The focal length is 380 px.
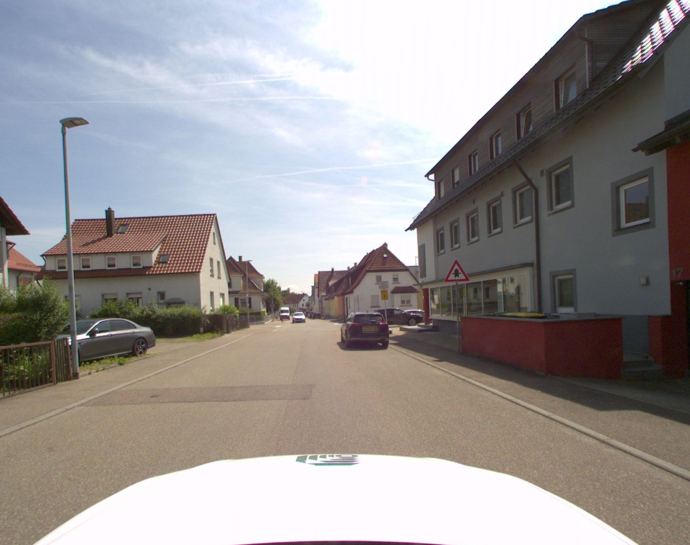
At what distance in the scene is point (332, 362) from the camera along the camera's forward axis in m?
11.2

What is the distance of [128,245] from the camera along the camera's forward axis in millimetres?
27157

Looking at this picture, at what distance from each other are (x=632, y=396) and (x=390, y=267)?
41550 mm

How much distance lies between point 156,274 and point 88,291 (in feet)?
17.0

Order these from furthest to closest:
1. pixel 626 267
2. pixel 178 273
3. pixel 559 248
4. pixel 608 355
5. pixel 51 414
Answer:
pixel 178 273
pixel 559 248
pixel 626 267
pixel 608 355
pixel 51 414

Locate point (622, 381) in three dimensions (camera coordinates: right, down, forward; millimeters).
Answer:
(5781, 2282, 8182)

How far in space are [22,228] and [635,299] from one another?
26.2 meters

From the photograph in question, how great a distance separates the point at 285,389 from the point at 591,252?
926 cm

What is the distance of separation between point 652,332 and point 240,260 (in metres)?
57.6

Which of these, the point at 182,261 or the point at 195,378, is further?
the point at 182,261

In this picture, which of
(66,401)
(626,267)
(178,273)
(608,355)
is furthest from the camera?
(178,273)

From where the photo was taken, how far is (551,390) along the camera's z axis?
6.80m

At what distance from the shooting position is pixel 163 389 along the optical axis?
7573 mm

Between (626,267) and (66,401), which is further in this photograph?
(626,267)

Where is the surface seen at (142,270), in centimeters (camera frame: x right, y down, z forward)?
(-1430, -13, 2595)

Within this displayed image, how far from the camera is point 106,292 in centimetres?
2580

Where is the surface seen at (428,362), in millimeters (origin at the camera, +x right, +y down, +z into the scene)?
(2343, 2573, 10855)

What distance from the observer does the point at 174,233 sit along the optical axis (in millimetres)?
29481

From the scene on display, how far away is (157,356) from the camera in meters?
13.6

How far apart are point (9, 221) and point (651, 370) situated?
26374 millimetres

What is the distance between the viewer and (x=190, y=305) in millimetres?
26256

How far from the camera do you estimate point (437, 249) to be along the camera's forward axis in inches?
881

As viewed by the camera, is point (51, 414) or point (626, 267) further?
point (626, 267)
